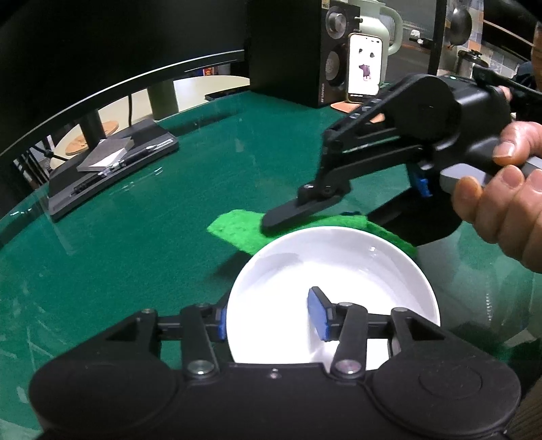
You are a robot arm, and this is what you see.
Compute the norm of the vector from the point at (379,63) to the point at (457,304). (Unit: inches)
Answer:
Somewhere around 19.8 in.
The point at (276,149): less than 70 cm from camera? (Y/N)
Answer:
Y
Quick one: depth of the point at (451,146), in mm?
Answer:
110 mm from the camera.
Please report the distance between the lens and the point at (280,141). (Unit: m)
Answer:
It's about 0.358 m away.
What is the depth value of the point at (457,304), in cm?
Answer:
17.1 cm, roughly.
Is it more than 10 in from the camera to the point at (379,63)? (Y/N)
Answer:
Y
